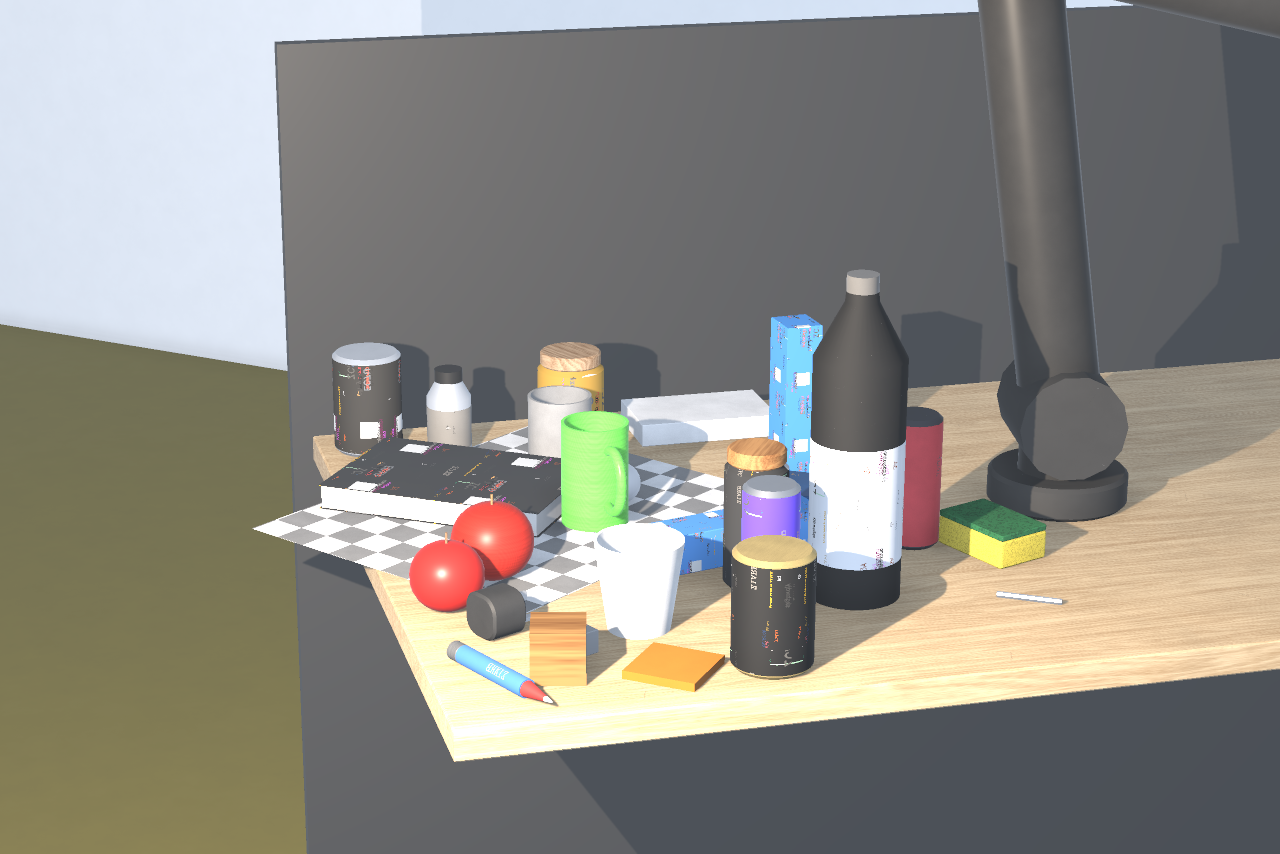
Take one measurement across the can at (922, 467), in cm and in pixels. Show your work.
Physical size ≈ 14.0 cm
Edges: (920, 549), (925, 408)
Size in the image = sqrt((925 - 920)^2 + (549 - 408)^2) = 141 px
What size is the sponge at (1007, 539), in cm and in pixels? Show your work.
Physical size ≈ 10.9 cm
Edges: (940, 512), (1044, 555)
Size in the image = sqrt((1044 - 940)^2 + (555 - 512)^2) = 113 px
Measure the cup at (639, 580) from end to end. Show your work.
Physical size ≈ 11.1 cm
Edges: (639, 523), (639, 639)
Size in the image = 639 - 523 = 116 px
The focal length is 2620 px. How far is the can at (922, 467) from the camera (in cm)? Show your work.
Distance from the camera = focal length * physical size / size in the image = 2620 * 14.0 / 141 = 260.1 cm
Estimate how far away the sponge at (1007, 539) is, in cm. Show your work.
Distance from the camera = focal length * physical size / size in the image = 2620 * 10.9 / 113 = 252.7 cm
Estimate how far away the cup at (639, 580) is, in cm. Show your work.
Distance from the camera = focal length * physical size / size in the image = 2620 * 11.1 / 116 = 250.7 cm
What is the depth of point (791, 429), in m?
2.716
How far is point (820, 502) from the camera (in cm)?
241.7
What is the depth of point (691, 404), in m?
2.936
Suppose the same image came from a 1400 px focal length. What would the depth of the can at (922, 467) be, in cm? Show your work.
Distance from the camera = focal length * physical size / size in the image = 1400 * 14.0 / 141 = 139.0 cm
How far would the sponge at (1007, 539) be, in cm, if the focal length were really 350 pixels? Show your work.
Distance from the camera = focal length * physical size / size in the image = 350 * 10.9 / 113 = 33.8 cm
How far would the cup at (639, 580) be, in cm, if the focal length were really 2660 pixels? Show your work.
Distance from the camera = focal length * physical size / size in the image = 2660 * 11.1 / 116 = 254.5 cm
